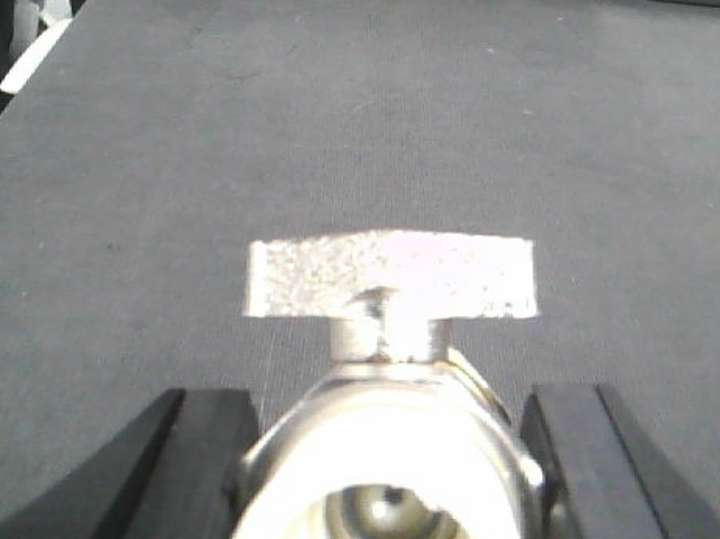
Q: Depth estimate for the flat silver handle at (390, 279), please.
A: 11.4 cm
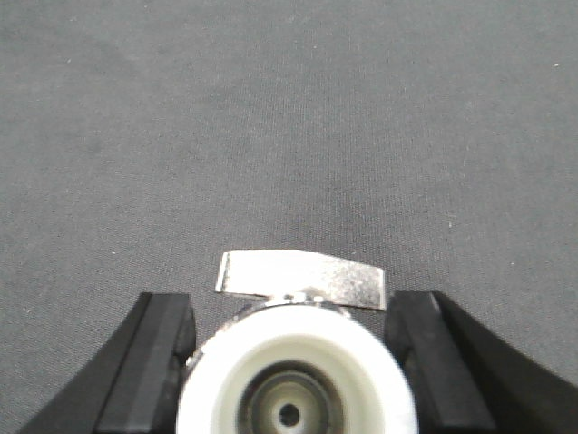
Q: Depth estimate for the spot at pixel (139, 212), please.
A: 39.1 cm
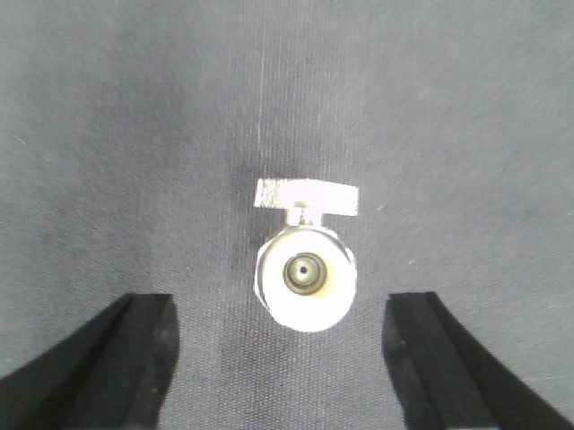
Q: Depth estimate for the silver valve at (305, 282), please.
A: 18.8 cm
